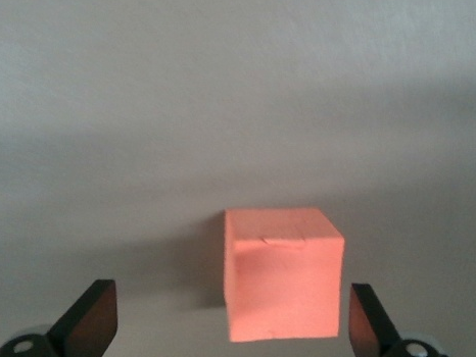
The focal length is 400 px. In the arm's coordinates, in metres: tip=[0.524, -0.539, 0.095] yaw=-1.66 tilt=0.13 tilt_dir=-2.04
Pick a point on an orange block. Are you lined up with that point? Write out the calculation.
Orange block: pixel (282, 272)
Where the gripper would land: (226, 251)
Error right in the image ≈ 0.029 m
Error up in the image ≈ -0.006 m
Image right, in the arm's axes = (cos(yaw), sin(yaw)) = (cos(-1.66), sin(-1.66)) = (-0.089, -0.996)
Image up, in the arm's axes = (-sin(yaw), cos(yaw)) = (0.996, -0.089)
Move = error right × image right + error up × image up = 0.029 × (-0.089, -0.996) + (-0.006) × (0.996, -0.089) = (-0.009, -0.028) m
Target = tip + move = (0.524, -0.539) + (-0.009, -0.028) = (0.515, -0.567) m
Distance to move = √((-0.009)² + (-0.028)²) = 0.029 m
Lined up (within 0.02 m)? 0.029 ≥ 0.02, so no
